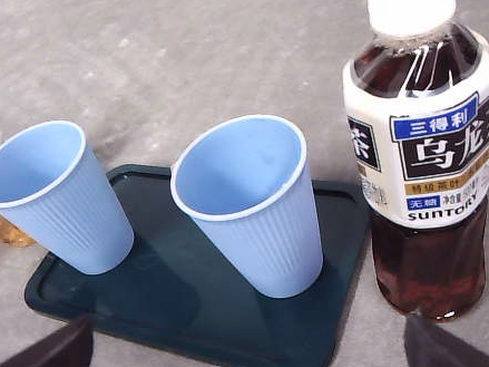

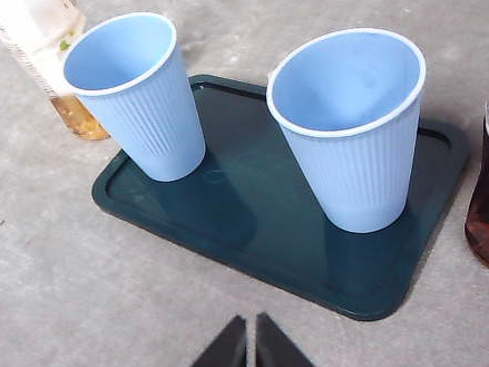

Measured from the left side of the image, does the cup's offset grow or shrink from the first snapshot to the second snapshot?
Grow
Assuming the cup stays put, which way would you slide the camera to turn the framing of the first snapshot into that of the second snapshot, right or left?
Left
